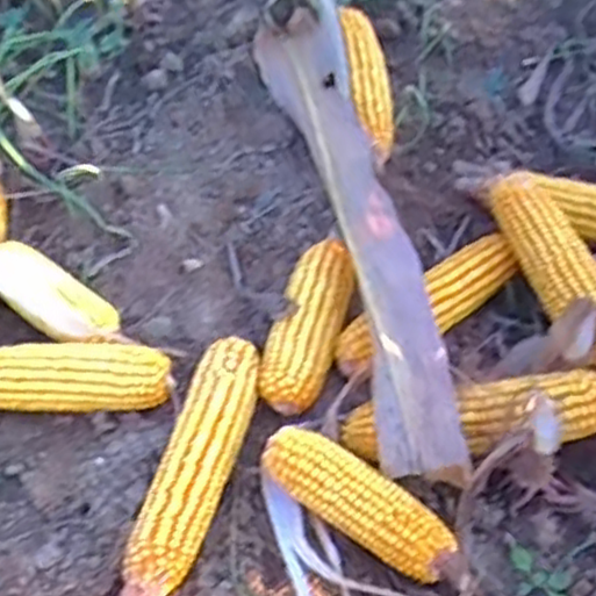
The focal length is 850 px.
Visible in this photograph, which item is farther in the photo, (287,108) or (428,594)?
(287,108)

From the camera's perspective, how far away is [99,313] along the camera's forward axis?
2.320 ft

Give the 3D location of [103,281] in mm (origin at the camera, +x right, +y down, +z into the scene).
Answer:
(-175, -15, 763)

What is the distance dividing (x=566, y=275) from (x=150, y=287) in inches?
14.04

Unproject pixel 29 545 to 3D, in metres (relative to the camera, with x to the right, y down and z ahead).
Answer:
(-0.195, 0.180, 0.610)

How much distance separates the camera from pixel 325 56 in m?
0.87

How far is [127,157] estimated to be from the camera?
0.87 metres

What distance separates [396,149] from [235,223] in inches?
7.35

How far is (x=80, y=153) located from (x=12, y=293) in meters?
0.21

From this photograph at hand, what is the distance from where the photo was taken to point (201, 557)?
596mm

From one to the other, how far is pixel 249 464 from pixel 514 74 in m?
0.51

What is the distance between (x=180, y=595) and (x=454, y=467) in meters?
0.21

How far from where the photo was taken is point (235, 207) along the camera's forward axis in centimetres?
80.8

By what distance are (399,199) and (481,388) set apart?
0.829ft

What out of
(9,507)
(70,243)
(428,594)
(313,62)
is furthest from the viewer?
(313,62)

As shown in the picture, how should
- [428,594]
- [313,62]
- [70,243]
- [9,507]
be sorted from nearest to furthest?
[428,594] → [9,507] → [70,243] → [313,62]

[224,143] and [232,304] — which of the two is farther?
[224,143]

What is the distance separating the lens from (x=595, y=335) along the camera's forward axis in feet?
2.02

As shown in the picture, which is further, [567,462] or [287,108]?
[287,108]

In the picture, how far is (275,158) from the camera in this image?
844mm

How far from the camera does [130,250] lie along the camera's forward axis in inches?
30.85

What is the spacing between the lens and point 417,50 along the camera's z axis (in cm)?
91.6

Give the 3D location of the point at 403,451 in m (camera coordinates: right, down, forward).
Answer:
(0.074, 0.108, 0.593)
